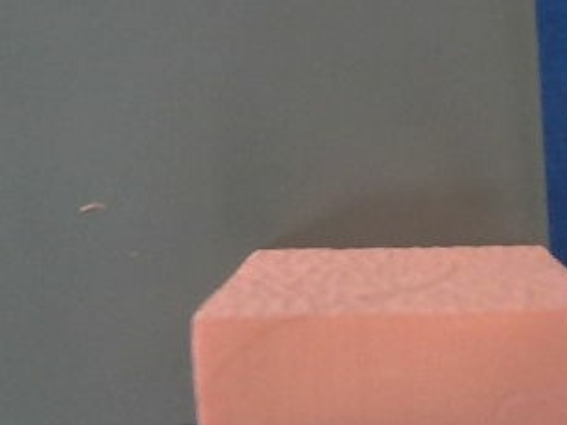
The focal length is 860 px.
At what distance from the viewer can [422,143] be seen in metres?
0.172

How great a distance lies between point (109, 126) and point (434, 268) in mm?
76

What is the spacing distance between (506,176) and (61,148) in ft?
0.300

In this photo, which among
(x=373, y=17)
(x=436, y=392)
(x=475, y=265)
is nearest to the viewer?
(x=436, y=392)

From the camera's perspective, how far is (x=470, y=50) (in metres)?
0.169

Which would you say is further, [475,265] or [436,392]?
[475,265]

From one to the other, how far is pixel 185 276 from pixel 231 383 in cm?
6.6

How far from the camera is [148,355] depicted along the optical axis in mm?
184

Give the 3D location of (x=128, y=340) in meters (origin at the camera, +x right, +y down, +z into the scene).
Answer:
(-0.032, 0.026, 0.184)

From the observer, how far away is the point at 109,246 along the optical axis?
18.2 centimetres

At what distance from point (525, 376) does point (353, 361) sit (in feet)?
0.075

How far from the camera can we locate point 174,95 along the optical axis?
0.177 metres

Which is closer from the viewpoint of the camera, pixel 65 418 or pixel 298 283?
pixel 298 283

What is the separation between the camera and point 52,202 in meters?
0.182

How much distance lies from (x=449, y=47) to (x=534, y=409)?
8.2 cm

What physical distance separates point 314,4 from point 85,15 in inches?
1.85

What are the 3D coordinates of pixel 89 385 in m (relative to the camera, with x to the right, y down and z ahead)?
(-0.040, 0.036, 0.186)

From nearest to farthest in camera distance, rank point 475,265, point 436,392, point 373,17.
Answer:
point 436,392 → point 475,265 → point 373,17

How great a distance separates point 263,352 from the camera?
0.377 ft

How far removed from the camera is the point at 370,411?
115 mm

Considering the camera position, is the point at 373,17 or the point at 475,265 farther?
the point at 373,17

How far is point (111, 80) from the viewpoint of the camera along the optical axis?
17.8 cm

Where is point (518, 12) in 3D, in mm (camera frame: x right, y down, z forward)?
(47, -40, 167)
